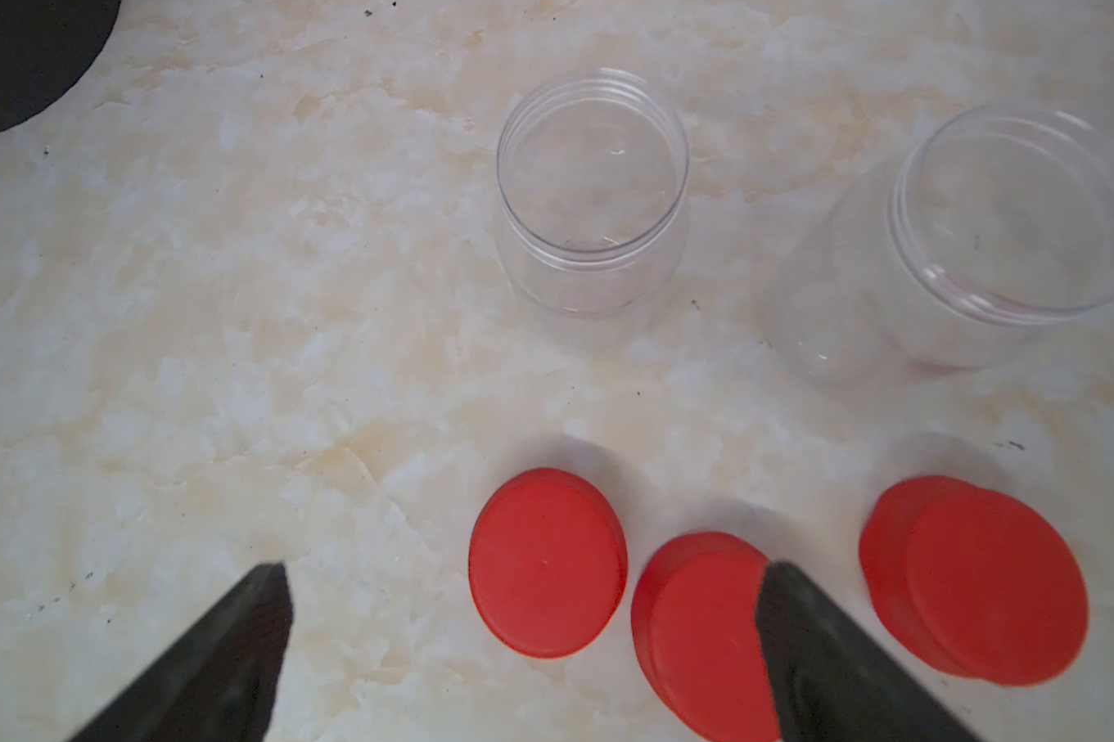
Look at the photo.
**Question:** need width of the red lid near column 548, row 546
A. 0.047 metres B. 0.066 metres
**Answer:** B

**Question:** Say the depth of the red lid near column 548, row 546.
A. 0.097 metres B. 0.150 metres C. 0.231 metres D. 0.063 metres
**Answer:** C

